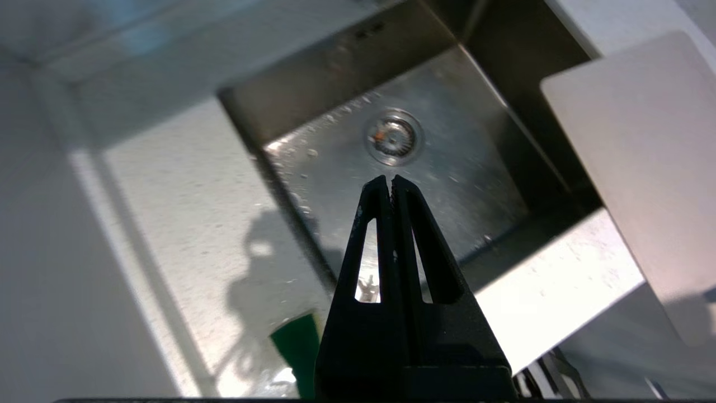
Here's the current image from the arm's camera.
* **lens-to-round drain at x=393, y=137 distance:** 72.7 cm
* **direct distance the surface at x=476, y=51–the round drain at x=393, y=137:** 24.7 cm
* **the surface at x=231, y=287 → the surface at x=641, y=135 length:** 57.1 cm
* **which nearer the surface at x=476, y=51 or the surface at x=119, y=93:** the surface at x=119, y=93
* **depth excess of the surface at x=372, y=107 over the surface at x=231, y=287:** 34.8 cm
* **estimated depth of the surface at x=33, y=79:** 37.0 cm
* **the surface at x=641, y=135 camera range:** 50.4 cm
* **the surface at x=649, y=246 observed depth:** 46.4 cm
